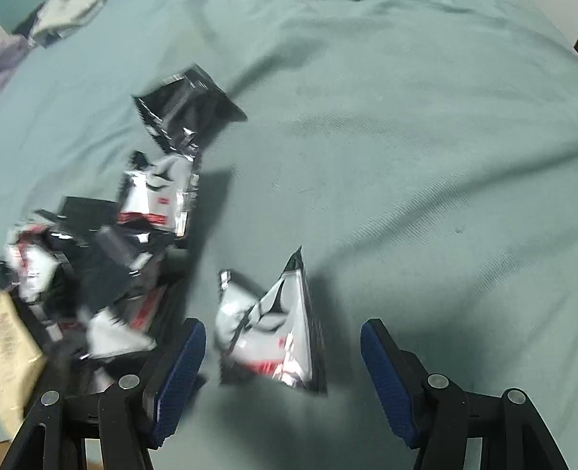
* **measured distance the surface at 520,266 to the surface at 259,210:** 145 millimetres
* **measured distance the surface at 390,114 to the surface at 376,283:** 105 millimetres
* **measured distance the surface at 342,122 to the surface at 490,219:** 102 millimetres
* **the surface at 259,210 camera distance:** 154 millimetres
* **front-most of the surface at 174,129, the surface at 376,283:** the surface at 376,283
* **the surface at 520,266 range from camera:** 123 millimetres
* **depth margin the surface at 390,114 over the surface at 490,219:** 32 millimetres
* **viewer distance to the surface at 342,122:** 168 millimetres
